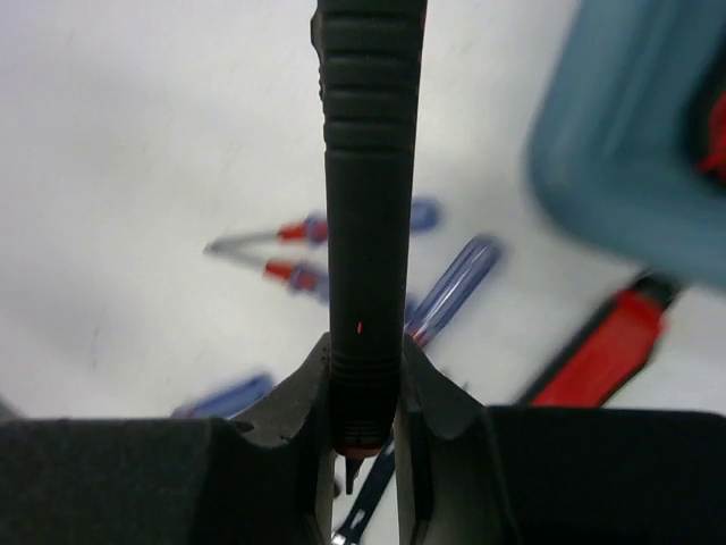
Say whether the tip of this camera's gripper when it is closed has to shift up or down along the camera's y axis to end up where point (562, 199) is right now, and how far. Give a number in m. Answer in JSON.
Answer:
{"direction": "up", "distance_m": 0.051}

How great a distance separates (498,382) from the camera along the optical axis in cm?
25.9

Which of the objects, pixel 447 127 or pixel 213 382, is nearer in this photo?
pixel 447 127

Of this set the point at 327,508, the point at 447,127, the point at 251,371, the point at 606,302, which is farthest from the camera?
the point at 251,371

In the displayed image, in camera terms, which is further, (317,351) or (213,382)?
(213,382)

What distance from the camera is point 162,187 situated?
1.146 ft

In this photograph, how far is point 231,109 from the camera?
315mm

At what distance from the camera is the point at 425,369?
0.356 feet

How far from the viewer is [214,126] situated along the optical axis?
12.70 inches

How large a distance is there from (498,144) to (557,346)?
11.6 cm

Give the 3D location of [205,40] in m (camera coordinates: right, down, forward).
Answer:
(-0.117, -0.169, 0.318)

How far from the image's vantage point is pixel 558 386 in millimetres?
229

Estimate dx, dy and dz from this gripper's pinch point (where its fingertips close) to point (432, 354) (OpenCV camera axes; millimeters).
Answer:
(41, 25, 125)

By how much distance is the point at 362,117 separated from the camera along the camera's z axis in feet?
0.28

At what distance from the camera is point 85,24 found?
1.199 ft

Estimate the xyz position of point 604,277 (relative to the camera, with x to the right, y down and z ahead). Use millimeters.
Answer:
(123, 1, 231)

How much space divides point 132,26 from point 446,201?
28.8 centimetres

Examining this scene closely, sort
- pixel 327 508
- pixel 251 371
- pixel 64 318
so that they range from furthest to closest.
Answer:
pixel 64 318
pixel 251 371
pixel 327 508

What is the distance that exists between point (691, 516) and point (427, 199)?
0.24 metres

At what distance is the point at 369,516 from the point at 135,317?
0.814 feet

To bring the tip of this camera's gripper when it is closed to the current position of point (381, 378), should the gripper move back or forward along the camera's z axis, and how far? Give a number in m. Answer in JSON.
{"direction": "back", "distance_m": 0.037}

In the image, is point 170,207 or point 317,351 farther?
point 170,207

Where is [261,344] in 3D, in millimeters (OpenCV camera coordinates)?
(-78, 50, 325)

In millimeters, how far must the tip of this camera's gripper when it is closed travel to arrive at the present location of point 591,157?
125

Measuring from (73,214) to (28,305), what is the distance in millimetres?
119

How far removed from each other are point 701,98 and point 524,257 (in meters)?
0.10

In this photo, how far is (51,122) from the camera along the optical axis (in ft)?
1.30
